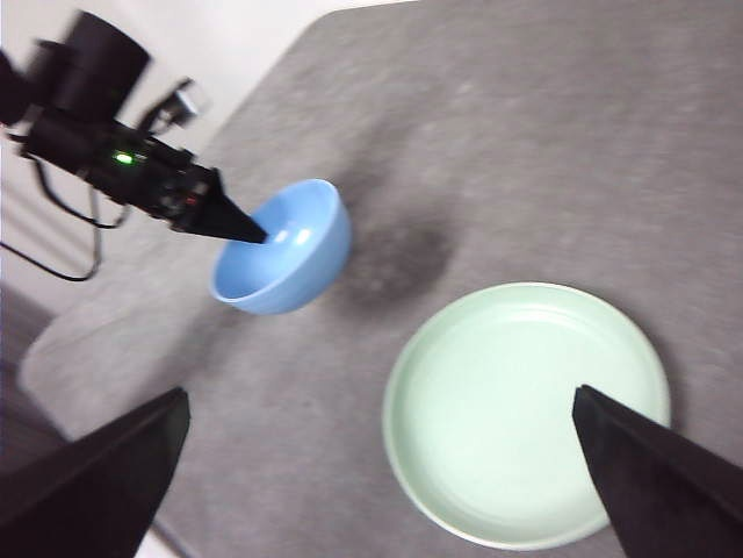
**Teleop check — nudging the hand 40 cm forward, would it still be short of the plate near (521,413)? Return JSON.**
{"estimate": false}

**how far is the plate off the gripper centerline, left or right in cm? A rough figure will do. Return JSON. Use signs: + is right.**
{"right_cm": 11}

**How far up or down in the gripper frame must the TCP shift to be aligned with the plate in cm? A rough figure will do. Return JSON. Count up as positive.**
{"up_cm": -17}

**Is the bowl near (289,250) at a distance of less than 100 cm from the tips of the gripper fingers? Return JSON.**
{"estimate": true}

